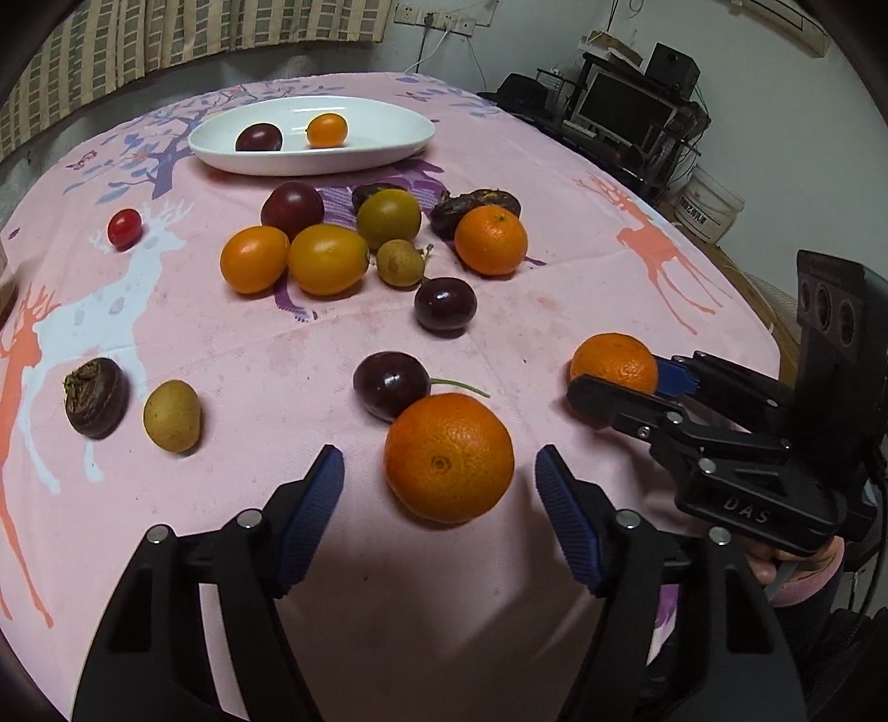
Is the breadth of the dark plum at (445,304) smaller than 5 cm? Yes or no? Yes.
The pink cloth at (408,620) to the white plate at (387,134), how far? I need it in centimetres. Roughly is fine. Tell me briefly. Around 42 cm, point to point.
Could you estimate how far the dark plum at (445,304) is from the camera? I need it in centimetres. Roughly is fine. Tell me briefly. It's about 15 cm away.
